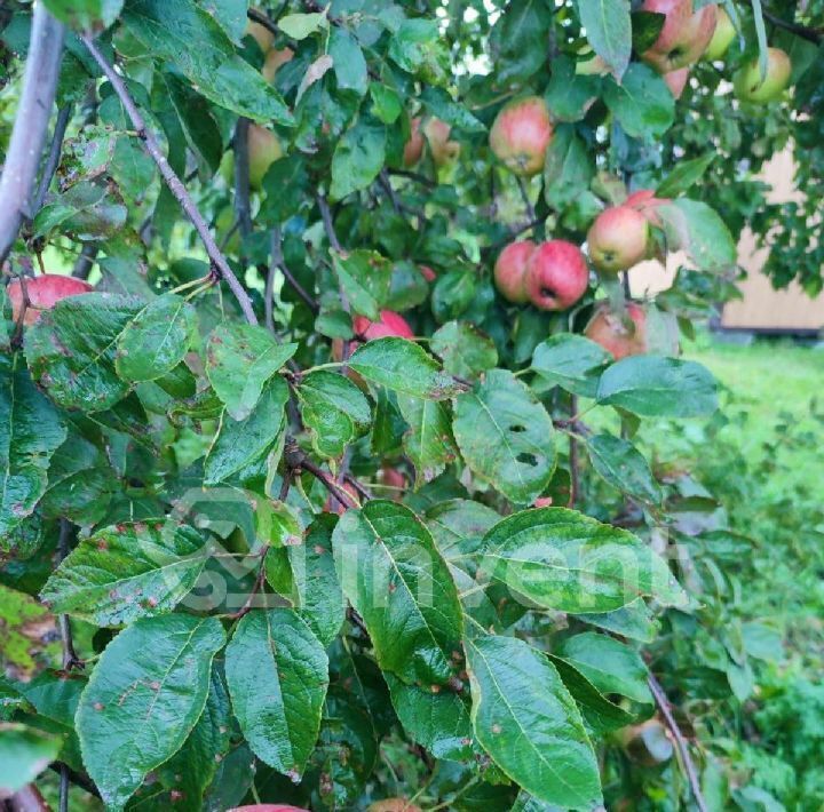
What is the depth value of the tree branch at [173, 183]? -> About 67.2 cm.
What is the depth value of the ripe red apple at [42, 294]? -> About 82.8 cm.
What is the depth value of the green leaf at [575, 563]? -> About 64.5 cm.
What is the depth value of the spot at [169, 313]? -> About 66.9 cm.
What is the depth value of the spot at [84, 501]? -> About 79.3 cm.
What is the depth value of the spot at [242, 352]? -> About 64.2 cm.
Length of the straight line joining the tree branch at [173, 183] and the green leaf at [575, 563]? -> About 28.1 cm.
